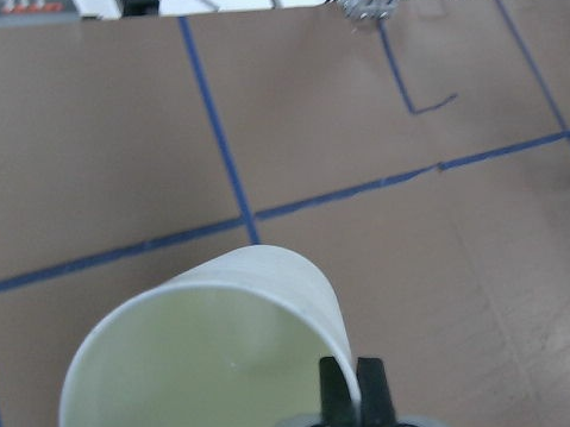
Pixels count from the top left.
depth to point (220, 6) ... 718 mm
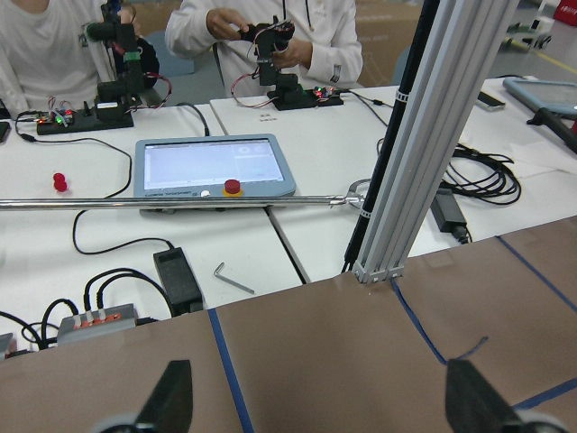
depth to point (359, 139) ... 1021 mm
